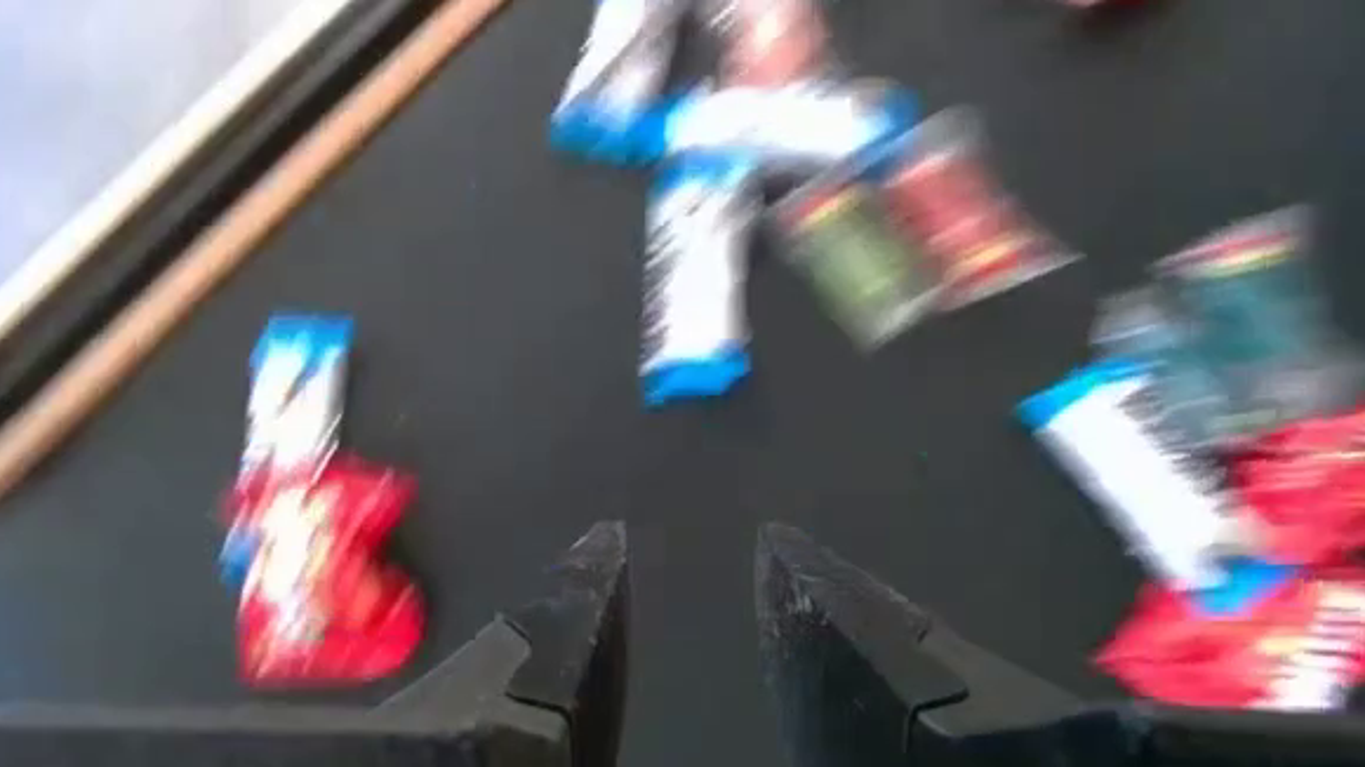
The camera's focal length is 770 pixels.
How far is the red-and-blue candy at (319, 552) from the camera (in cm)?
29.2
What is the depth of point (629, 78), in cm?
29.8
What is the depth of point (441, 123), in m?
0.31
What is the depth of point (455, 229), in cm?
30.4
